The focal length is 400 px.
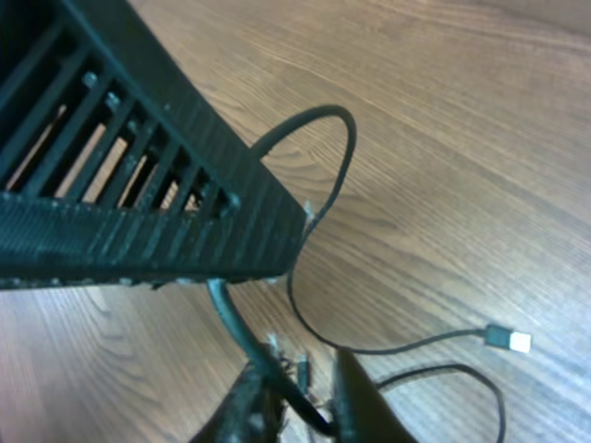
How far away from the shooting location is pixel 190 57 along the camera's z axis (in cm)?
61.1

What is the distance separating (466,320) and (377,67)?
293mm

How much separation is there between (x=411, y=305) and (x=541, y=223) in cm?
12.5

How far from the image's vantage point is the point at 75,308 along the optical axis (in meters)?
0.50

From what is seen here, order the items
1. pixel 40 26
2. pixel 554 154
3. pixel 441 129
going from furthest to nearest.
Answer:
1. pixel 441 129
2. pixel 554 154
3. pixel 40 26

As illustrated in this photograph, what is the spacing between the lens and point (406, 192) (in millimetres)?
375

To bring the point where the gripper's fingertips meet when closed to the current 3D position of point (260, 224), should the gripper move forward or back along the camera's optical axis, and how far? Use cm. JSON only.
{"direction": "back", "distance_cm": 1.8}

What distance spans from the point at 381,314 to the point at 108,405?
0.992 ft

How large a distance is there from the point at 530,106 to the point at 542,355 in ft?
0.72

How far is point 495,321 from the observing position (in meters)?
0.30

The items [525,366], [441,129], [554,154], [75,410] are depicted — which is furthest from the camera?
[75,410]

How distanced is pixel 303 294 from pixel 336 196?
104mm

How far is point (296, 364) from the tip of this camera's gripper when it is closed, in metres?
0.28

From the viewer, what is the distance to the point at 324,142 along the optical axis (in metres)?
0.44

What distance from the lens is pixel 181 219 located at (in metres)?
0.07

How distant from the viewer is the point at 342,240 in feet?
1.26

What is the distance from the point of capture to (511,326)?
29.7 cm

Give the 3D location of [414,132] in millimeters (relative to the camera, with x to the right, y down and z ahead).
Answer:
(120, -90, 397)

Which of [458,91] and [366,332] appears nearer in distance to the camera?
[366,332]

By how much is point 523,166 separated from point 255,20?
1.404ft

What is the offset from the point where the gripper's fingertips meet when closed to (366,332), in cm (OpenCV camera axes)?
(5.7, 6.1, 24.6)

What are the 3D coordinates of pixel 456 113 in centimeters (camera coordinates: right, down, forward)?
(15.8, -10.6, 38.5)

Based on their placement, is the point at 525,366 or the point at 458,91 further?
the point at 458,91

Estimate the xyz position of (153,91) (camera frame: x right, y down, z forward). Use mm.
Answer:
(-24, -22, 69)

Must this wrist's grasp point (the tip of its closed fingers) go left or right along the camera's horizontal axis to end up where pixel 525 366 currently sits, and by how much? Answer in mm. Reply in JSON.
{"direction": "right", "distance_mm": 163}

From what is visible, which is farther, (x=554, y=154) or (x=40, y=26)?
(x=554, y=154)

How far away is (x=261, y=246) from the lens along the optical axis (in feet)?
0.25
